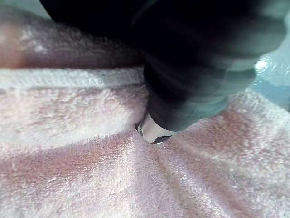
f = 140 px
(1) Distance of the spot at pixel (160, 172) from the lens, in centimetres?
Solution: 11.7 cm
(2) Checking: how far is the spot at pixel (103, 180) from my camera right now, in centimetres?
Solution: 10.8 cm
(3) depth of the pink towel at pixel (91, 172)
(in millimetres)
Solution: 106 mm
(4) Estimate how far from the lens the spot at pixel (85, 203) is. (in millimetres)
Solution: 101 mm
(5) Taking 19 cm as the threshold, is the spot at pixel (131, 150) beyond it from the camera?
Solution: no
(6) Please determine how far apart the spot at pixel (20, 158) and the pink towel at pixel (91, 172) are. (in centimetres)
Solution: 5.2 cm
